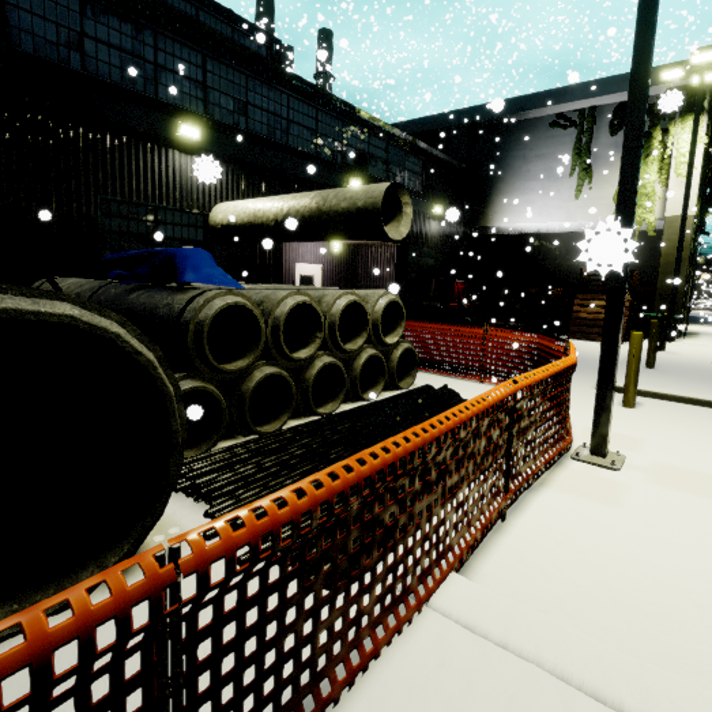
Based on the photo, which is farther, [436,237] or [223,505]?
[436,237]

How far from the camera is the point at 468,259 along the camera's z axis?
26.7m

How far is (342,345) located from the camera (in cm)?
667

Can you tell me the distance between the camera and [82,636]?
1121 millimetres

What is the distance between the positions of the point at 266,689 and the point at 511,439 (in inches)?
97.6

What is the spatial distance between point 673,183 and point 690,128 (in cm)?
202

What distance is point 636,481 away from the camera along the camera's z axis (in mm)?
4660

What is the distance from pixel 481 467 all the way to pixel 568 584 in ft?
3.08

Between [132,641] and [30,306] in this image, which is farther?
[132,641]

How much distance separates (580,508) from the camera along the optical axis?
4.07 m

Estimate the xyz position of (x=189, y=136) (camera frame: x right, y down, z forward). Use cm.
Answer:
(-387, -516, 1011)

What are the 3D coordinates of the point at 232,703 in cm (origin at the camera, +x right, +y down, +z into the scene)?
(-43, 122, 161)

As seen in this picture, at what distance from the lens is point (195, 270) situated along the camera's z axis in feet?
17.7

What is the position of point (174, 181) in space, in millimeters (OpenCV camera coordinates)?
(-4207, -4095, 10134)

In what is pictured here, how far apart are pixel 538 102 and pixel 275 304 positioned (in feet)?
64.1

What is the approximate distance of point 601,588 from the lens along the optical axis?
3008 millimetres

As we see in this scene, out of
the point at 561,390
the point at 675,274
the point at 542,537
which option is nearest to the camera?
the point at 542,537

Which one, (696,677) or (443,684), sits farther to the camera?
(696,677)

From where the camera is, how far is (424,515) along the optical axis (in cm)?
259

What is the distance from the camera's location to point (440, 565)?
2797 mm

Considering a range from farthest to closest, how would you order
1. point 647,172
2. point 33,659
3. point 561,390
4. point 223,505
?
point 647,172, point 561,390, point 223,505, point 33,659

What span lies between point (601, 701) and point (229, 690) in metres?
1.77

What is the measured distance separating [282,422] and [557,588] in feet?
12.6
